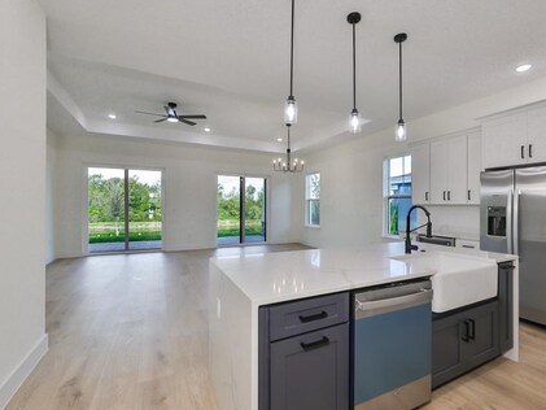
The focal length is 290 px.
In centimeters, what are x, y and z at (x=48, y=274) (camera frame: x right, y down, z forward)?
(-391, 118, 570)

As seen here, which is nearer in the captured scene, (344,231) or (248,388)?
(248,388)

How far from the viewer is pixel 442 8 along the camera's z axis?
6.81ft

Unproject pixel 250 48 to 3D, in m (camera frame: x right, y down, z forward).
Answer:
(-0.20, -1.60, 2.87)

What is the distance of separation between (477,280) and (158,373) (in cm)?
246

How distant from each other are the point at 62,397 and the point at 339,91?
13.5 feet

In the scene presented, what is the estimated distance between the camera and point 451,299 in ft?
6.02

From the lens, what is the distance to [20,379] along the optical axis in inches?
90.8

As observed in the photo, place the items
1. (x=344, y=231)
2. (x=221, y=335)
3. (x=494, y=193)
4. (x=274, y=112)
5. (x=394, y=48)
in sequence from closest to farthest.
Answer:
(x=221, y=335) → (x=394, y=48) → (x=494, y=193) → (x=274, y=112) → (x=344, y=231)

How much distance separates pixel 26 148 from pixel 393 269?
2773mm

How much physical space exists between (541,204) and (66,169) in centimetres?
872

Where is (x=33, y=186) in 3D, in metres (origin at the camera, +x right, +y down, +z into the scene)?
(-1.85, -0.17, 2.47)

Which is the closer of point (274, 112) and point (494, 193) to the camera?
point (494, 193)

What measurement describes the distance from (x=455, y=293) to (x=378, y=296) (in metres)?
0.70

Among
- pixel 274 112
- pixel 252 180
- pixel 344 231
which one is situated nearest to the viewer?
pixel 274 112

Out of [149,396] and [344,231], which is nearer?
[149,396]

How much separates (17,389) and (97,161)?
6.14 m

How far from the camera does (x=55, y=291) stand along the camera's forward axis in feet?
15.2

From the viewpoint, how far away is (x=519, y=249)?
9.85ft

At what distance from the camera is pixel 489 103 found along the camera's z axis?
3.76m

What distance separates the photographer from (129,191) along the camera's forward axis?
7.82m

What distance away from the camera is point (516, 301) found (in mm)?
2239

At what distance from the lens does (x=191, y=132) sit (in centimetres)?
727
